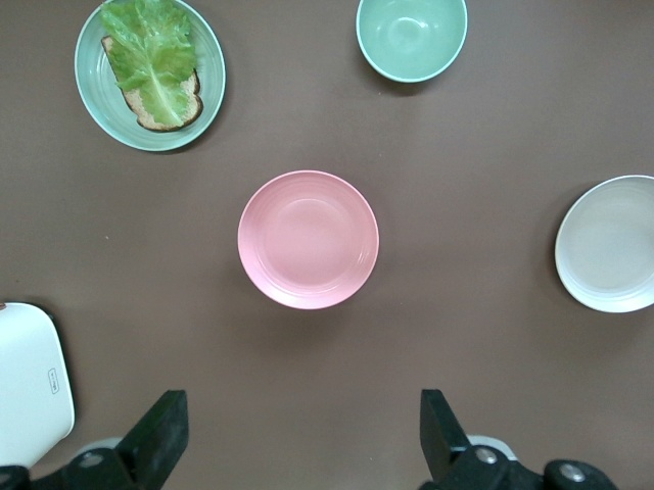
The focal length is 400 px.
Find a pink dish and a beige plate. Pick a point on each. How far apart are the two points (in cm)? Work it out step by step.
Pink dish: at (309, 238), depth: about 57.7 cm
Beige plate: at (610, 242), depth: about 56.3 cm
Offset in the image plane: about 43.3 cm
Depth offset = 57.7 - 56.3 = 1.4 cm
Distance = sqrt(offset in the image plane^2 + depth offset^2) = sqrt(43.3^2 + 1.4^2) = 43.3 cm
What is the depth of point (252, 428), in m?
0.638
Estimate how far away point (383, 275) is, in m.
0.588
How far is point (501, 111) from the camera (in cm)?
54.1
